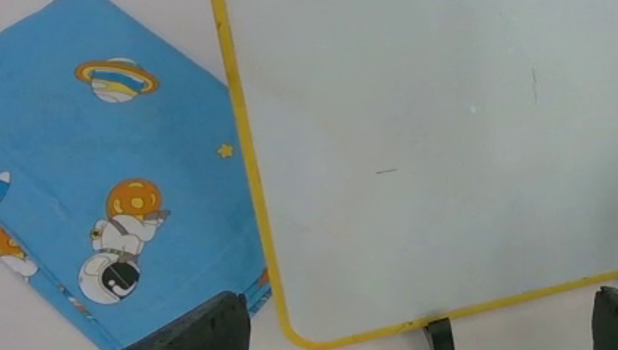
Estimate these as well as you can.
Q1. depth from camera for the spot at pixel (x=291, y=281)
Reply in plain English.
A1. The depth of the spot at pixel (x=291, y=281) is 360 mm.

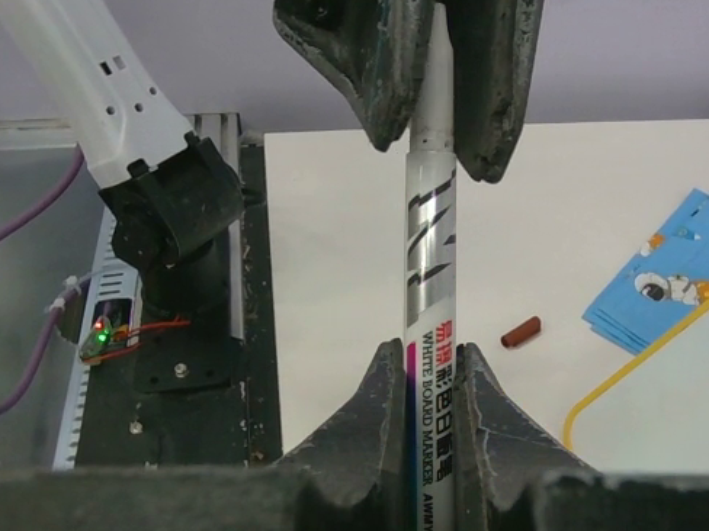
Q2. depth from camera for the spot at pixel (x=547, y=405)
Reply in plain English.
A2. The depth of the spot at pixel (x=547, y=405) is 484 mm.

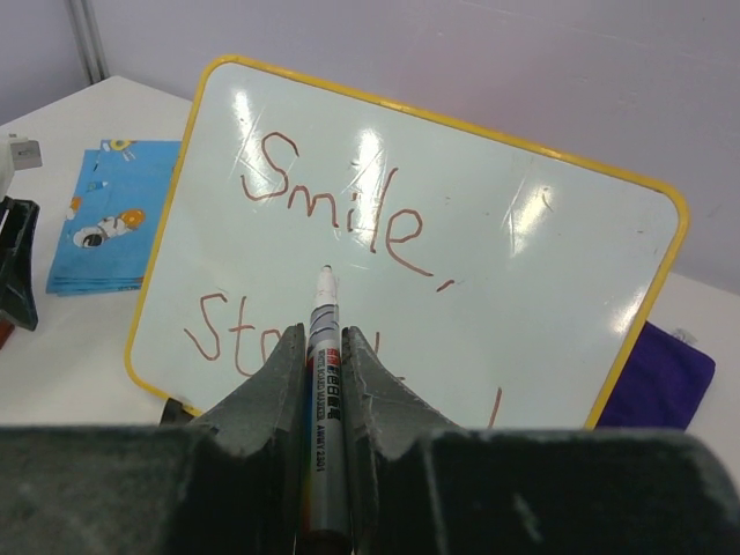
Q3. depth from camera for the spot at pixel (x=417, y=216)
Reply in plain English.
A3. The depth of the spot at pixel (x=417, y=216) is 344 mm.

